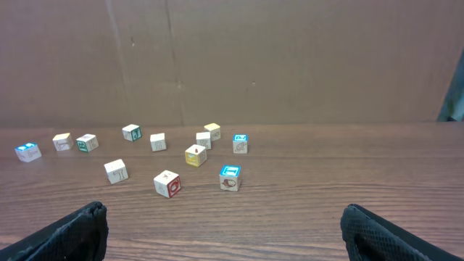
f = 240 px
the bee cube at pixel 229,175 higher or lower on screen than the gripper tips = higher
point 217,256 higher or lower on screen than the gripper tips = lower
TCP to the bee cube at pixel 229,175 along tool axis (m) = 0.247
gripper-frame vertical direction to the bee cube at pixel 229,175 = down
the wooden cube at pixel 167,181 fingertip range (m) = 0.303
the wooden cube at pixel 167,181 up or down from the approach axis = down
